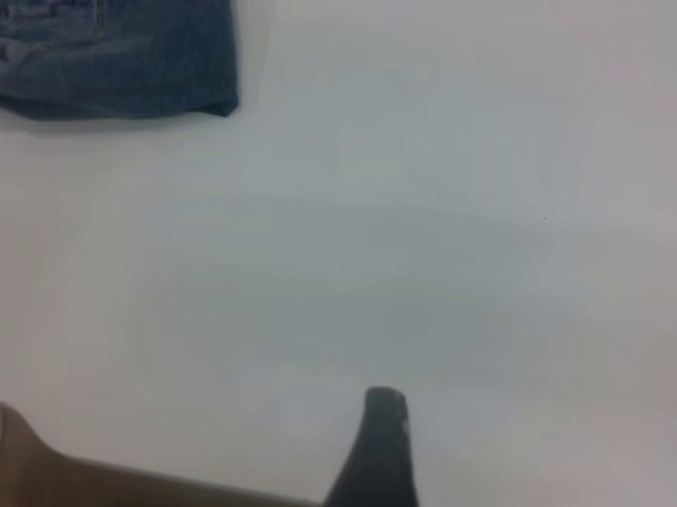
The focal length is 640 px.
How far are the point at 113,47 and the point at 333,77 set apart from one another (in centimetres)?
16.6

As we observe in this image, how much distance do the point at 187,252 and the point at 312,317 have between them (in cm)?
10.0

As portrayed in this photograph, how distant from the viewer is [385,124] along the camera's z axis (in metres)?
0.492

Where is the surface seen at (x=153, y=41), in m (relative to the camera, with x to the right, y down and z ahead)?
(-0.134, -0.163, 0.486)

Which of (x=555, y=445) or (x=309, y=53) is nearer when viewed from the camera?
(x=555, y=445)

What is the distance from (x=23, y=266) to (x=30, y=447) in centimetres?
13.0

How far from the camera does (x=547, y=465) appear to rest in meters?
0.370

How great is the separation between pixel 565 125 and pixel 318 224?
201 mm

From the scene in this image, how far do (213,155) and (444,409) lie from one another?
0.812 feet

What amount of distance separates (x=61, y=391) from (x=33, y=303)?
2.66 inches

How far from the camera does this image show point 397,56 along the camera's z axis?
20.52 inches

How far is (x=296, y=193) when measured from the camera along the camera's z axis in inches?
18.20

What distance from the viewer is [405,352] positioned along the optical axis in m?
0.407

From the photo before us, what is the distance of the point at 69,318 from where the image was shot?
0.426 m

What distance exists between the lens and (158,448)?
15.07 inches

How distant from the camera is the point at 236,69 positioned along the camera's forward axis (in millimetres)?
514

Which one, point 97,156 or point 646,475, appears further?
point 97,156

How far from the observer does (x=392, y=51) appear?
523mm

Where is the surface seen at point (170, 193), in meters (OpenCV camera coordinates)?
(-0.117, -0.047, 0.466)

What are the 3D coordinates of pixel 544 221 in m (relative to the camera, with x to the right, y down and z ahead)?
(0.146, -0.026, 0.447)

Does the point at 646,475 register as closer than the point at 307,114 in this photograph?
Yes
